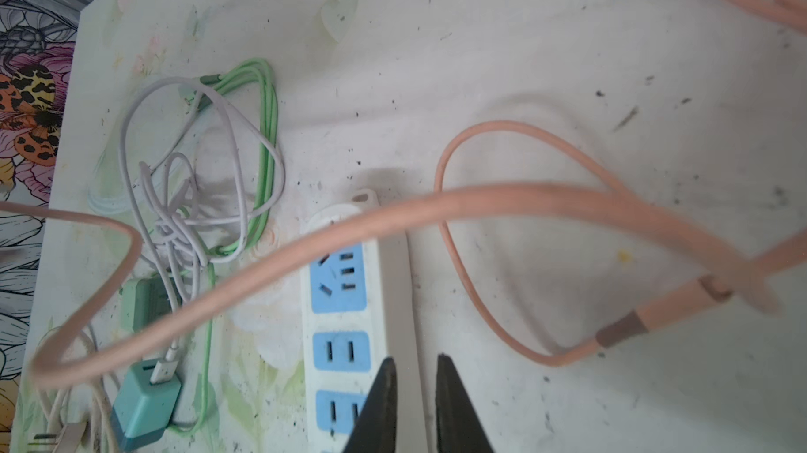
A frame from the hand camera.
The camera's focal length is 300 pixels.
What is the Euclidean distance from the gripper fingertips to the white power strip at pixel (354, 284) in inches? 2.0 inches
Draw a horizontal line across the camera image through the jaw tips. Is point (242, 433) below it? yes
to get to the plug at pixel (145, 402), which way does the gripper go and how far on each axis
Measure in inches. left 7.8 inches, down 5.3 inches, forward 2.9 inches
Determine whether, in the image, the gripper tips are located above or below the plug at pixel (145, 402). above
